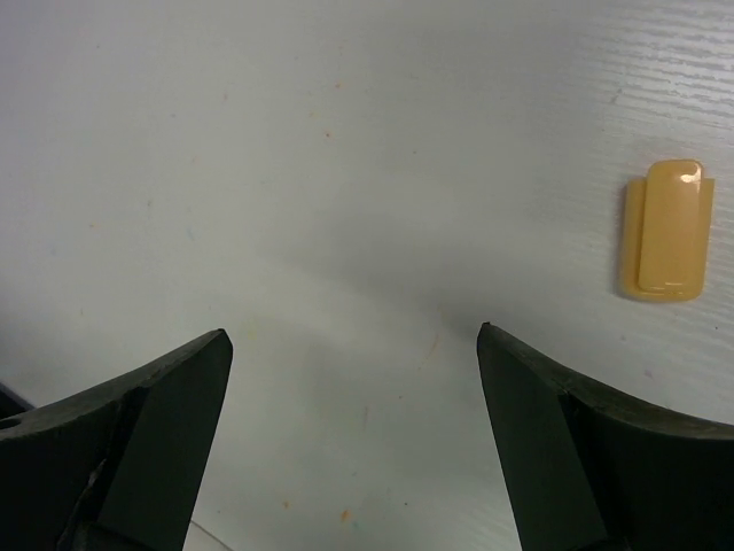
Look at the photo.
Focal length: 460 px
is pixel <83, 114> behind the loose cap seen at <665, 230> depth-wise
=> Yep
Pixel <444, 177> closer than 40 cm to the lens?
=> Yep
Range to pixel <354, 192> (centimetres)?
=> Estimated at 20.4 cm.
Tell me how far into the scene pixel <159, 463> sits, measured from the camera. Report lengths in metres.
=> Depth: 0.099 m.
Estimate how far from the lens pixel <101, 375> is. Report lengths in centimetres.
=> Close to 30.3 cm.
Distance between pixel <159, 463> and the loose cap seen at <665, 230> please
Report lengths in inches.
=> Best guess: 6.2 in.
